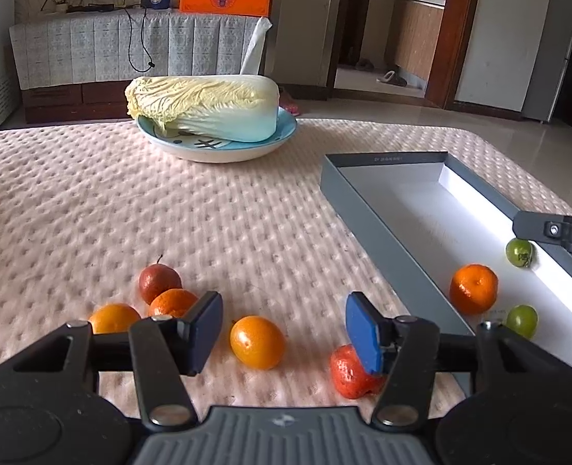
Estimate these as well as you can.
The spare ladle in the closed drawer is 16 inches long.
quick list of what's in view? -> A leafy cabbage on a blue plate, several small orange and red fruits, a grey bin with produce in it, a dotted tablecloth, chairs and the gripper.
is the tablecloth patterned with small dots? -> Yes, it is.
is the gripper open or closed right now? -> It's open.
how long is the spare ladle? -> 16 inches.
Please estimate how far the tangerine at (473, 289) lies from the dark red fruit at (155, 282). I need it in cm. Tell me briefly. -> Approximately 22.5 cm.
